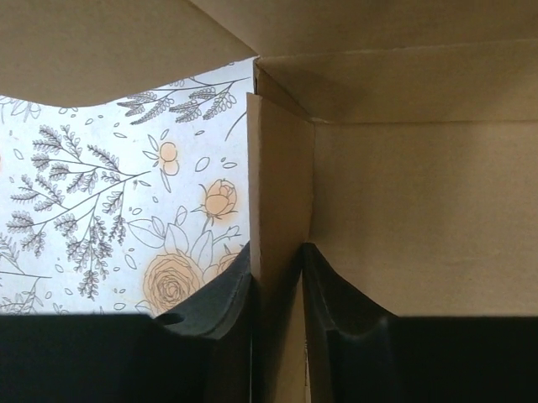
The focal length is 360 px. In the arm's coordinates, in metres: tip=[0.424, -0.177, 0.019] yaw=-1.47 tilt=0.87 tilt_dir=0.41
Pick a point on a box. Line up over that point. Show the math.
Box: pixel (446, 111)
Where the gripper would land: (294, 245)
Gap right in the image: about 0.061 m
Gap up in the image: about 0.053 m
Image right, in the arm's axes = (cos(yaw), sin(yaw)) = (cos(-1.47), sin(-1.47)) = (0.101, -0.995)
Image up, in the arm's axes = (-sin(yaw), cos(yaw)) = (0.995, 0.101)
Move = gap right * image right + gap up * image up = 0.061 * (0.101, -0.995) + 0.053 * (0.995, 0.101) = (0.059, -0.055) m
Goal = tip + move = (0.424, -0.177) + (0.059, -0.055) = (0.483, -0.232) m
Distance to move = sqrt(0.059^2 + (-0.055)^2) = 0.081 m
Lined up before the move (within 0.02 m)? 0.081 >= 0.02, so no
